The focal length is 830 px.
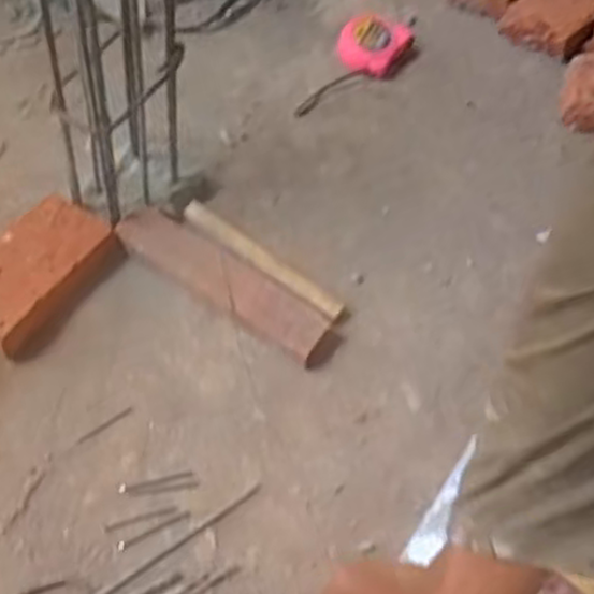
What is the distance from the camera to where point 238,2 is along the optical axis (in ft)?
4.009

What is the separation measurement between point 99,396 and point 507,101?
69.6cm

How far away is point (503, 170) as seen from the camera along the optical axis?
3.705ft

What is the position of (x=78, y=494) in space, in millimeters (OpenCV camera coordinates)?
(-225, 204, 837)

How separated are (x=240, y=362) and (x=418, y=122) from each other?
44.3cm

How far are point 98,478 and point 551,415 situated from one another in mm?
611

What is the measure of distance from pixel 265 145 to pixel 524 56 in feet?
1.362

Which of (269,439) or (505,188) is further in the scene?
(505,188)

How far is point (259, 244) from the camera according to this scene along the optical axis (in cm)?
100.7

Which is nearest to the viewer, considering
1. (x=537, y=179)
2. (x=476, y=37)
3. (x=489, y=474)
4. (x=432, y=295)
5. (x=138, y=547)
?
(x=489, y=474)

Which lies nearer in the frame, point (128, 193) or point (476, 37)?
point (128, 193)

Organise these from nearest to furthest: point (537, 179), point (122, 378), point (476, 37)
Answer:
point (122, 378)
point (537, 179)
point (476, 37)

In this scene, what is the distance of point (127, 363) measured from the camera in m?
0.927

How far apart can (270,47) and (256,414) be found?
1.847 feet

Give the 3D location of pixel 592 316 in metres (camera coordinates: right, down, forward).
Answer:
(0.109, 0.007, 0.322)

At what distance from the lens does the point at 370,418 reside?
0.928m

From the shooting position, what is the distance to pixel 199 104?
1117 millimetres

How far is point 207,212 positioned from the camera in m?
1.019

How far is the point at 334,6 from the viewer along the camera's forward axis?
1250 mm

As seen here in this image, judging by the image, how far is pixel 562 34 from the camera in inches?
48.26

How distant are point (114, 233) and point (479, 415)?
46.1 centimetres

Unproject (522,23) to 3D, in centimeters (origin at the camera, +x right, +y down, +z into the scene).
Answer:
(32.3, -39.6, 123.9)

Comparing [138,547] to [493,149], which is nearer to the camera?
[138,547]
